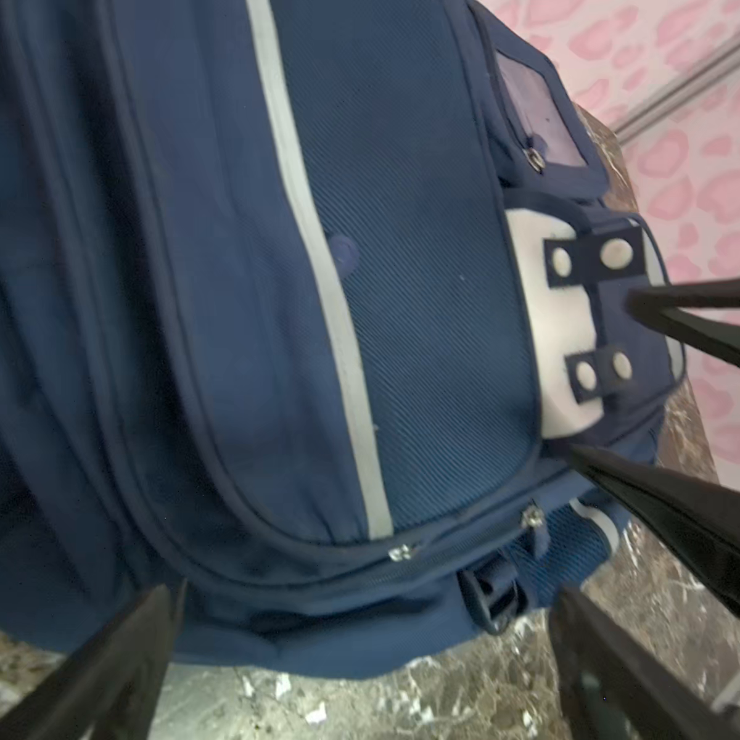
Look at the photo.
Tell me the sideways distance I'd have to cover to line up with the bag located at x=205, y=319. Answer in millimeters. Left: 40mm
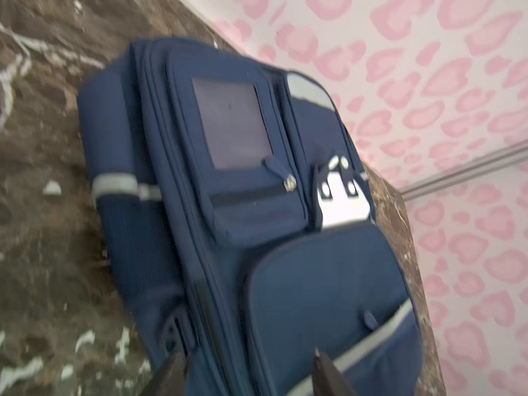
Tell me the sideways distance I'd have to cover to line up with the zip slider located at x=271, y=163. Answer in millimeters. Right: 26mm
